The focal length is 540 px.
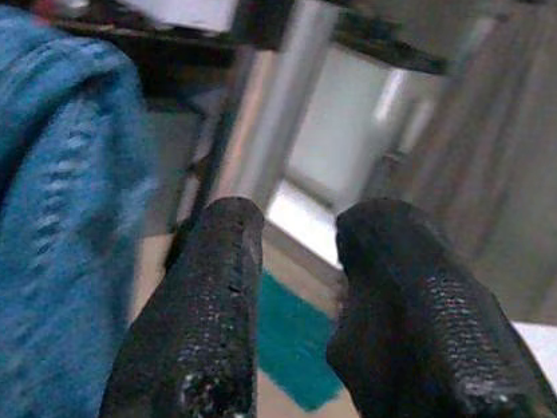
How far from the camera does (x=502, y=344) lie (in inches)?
2.49

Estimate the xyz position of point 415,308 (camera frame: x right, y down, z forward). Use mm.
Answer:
(17, 12, 69)

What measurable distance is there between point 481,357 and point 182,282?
0.036 metres

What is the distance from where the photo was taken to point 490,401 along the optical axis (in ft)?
0.194

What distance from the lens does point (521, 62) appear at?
110.9 centimetres

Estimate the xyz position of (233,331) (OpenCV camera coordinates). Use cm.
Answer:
(-0.5, 1.4, 6.5)

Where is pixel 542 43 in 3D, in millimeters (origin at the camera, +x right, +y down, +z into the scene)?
(535, -335, 1090)

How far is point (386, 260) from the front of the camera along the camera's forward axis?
0.256 feet

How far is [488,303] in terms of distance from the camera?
6.8 cm

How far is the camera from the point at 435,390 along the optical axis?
63 mm

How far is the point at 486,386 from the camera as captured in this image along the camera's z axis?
6.0 cm

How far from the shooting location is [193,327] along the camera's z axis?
0.064m

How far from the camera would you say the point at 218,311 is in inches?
2.63
